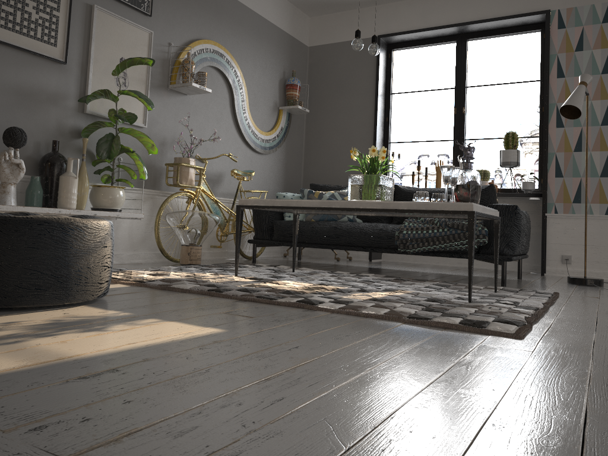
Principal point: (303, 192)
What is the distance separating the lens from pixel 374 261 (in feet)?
19.6

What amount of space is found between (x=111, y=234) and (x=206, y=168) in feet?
9.15

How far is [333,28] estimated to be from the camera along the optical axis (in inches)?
254

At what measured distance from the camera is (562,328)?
6.82ft

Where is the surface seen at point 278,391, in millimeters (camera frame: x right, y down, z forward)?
(-54, 417, 1098)

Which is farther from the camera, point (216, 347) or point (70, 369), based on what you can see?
point (216, 347)

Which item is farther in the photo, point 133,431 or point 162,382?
point 162,382

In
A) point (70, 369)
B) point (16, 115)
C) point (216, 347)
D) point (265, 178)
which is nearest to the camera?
point (70, 369)

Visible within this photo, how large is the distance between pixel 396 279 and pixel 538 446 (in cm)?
277

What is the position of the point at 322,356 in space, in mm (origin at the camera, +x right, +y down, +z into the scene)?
(49, 446, 1426)

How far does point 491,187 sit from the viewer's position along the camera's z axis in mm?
4410

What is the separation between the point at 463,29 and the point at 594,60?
136cm

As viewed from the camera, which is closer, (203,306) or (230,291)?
(203,306)

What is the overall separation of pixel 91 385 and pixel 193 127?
388cm

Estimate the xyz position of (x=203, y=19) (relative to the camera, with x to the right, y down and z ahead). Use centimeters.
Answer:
(-94, -161, 490)

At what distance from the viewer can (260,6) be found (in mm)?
5713

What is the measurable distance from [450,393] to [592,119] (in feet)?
15.3

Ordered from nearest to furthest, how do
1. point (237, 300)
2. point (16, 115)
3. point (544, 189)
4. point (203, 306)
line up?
point (203, 306)
point (237, 300)
point (16, 115)
point (544, 189)

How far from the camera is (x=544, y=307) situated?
8.26 feet

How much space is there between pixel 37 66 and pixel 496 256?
3.18 metres

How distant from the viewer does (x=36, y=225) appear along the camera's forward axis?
188 cm

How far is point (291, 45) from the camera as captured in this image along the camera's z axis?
6.28 metres

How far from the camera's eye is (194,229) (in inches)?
159
